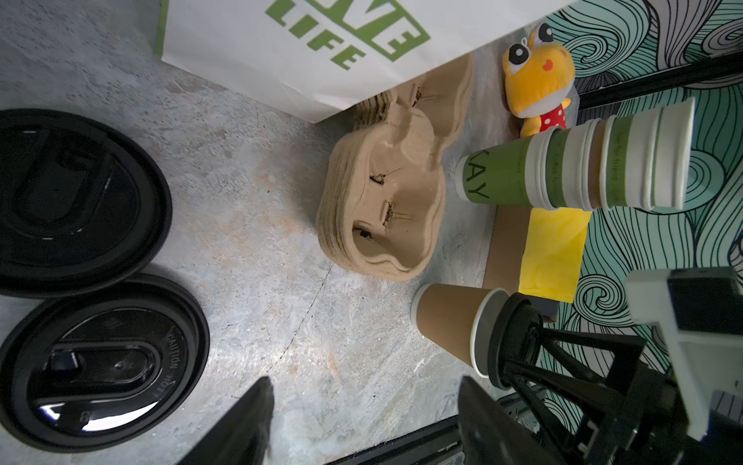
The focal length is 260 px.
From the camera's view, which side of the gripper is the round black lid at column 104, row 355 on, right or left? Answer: left
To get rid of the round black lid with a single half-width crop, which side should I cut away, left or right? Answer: left
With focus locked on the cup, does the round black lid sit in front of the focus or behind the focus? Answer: in front of the focus
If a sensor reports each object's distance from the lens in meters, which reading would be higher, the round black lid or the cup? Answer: the cup
